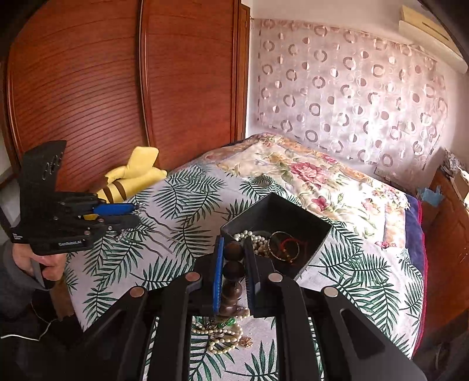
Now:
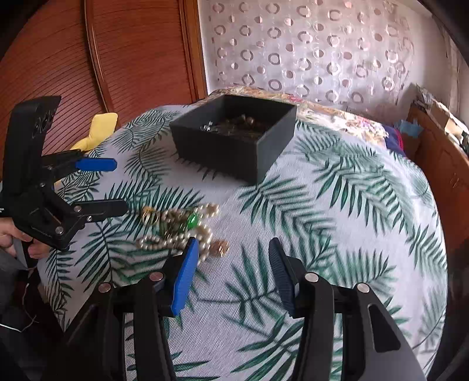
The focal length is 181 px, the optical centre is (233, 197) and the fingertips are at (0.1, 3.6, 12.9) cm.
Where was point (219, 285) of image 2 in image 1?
[241, 364]
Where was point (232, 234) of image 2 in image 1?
[256, 334]
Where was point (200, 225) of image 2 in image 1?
[235, 323]
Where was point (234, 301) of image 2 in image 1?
[248, 375]
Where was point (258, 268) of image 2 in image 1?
[268, 358]
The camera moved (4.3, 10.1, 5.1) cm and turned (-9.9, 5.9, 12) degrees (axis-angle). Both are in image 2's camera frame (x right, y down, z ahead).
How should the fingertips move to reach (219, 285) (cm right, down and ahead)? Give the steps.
Same point in image 1: (241, 364)
Lens distortion: too large to triangulate
Depth by eye ≈ 13.4 cm
Right of the camera ≈ -1.1 cm
Down from the camera ≈ 7.0 cm
From the fingertips = (right, down, depth) - fingertips = (-1.1, 7.0, 13.4) - (0.1, 3.6, 12.9) = (-1.2, 3.4, 0.5) cm
Would the fingertips close on that exact spot? no
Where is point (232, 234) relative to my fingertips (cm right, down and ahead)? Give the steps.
Same point in image 1: (256, 334)
Lens distortion: too large to triangulate
Depth by eye ≈ 16.5 cm
Right of the camera = (x - centre x) × depth / focal length = (232 - 233) × 16.5 / 181 = -0.1 cm
Down from the camera = (y - centre y) × depth / focal length = (234 - 197) × 16.5 / 181 = 3.4 cm
From the fingertips = (right, down, depth) - fingertips = (-0.1, 3.4, 16.5) - (0.1, 3.6, 12.9) = (-0.2, -0.2, 3.6) cm
Would the fingertips close on that exact spot? no
